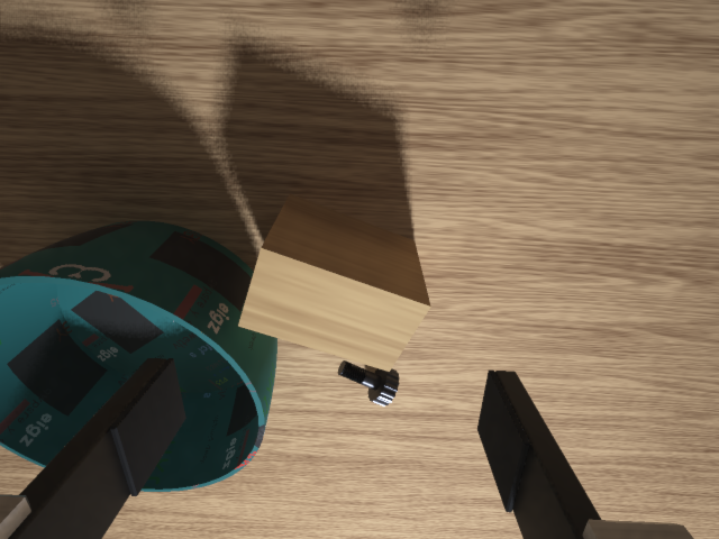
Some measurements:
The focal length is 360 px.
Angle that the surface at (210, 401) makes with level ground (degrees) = 79
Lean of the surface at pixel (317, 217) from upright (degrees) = 0
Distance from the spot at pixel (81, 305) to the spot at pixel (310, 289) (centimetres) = 16
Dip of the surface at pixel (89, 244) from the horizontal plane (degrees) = 84
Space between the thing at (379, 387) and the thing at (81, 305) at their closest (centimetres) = 4
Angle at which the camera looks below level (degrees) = 58
